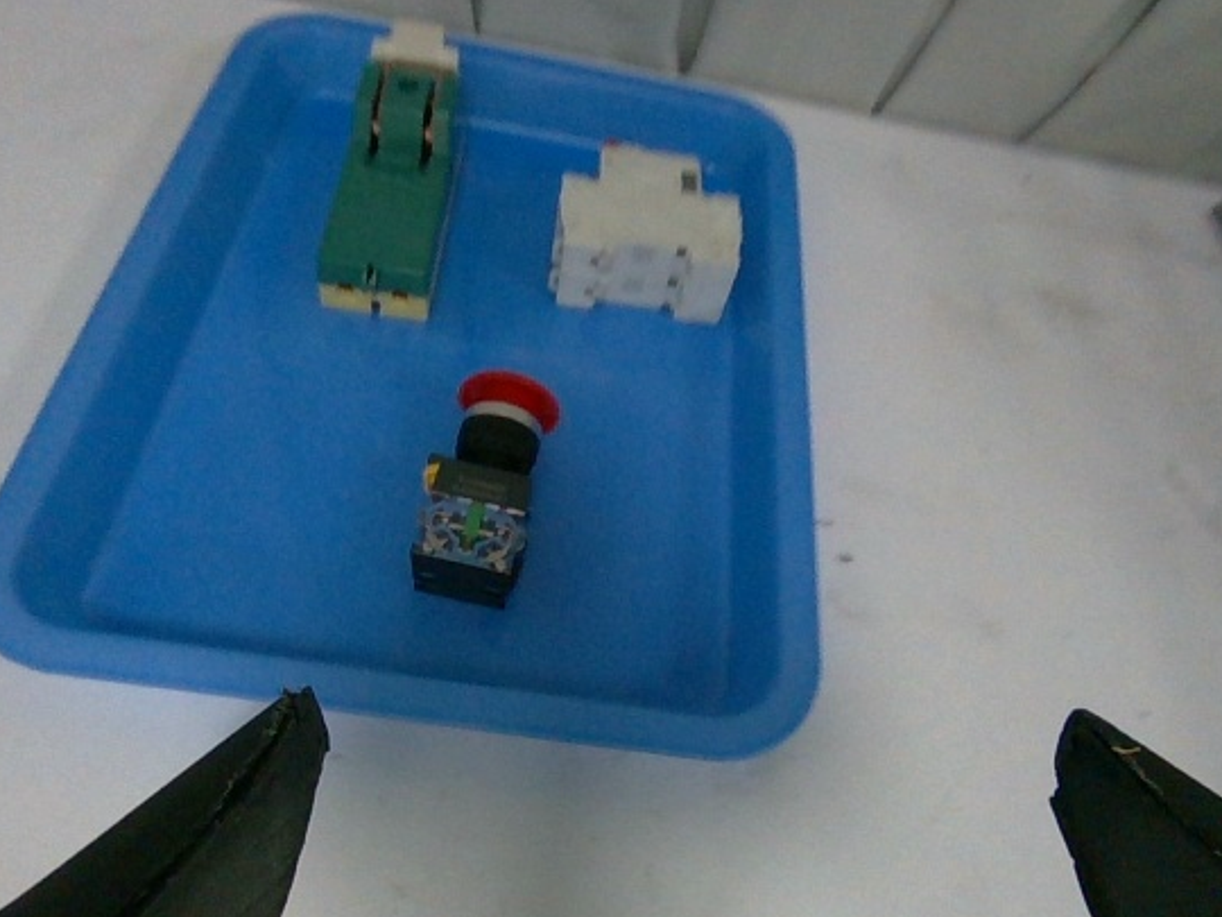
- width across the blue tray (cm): 25.8
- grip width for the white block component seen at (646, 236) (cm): 7.6
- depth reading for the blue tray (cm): 32.3
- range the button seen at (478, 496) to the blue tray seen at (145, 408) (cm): 13.0
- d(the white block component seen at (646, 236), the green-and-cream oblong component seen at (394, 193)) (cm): 10.5
